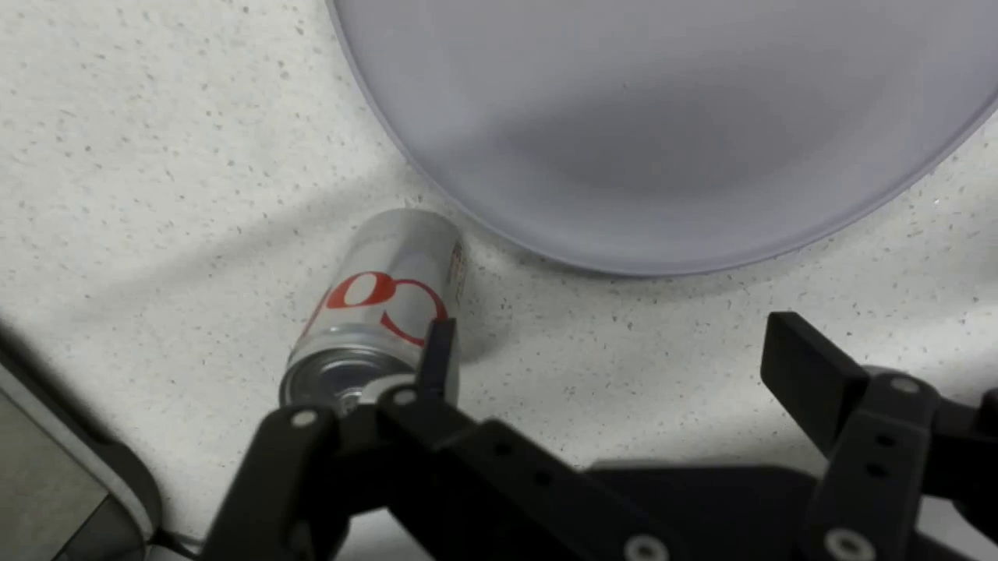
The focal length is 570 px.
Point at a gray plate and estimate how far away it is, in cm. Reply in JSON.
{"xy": [663, 137], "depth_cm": 24.0}
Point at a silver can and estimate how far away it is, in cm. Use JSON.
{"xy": [396, 287], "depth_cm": 20.4}
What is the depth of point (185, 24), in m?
0.227
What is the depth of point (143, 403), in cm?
33.8
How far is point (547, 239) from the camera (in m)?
0.257
